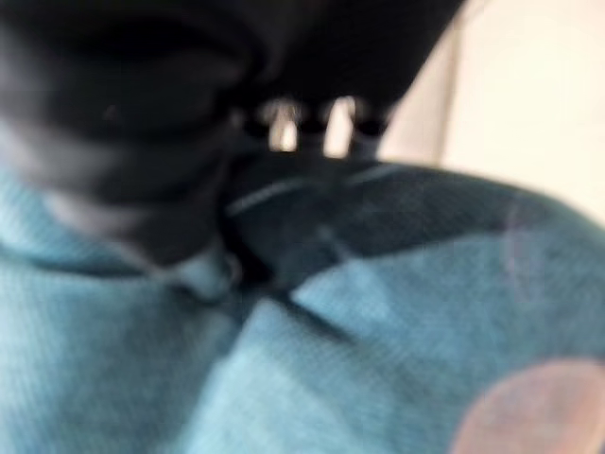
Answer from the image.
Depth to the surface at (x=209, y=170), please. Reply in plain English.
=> The camera sees the surface at (x=209, y=170) at a depth of 6.9cm.
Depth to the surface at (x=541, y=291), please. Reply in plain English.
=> The camera sees the surface at (x=541, y=291) at a depth of 7.3cm.
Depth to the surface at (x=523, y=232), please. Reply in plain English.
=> The camera sees the surface at (x=523, y=232) at a depth of 7.8cm.
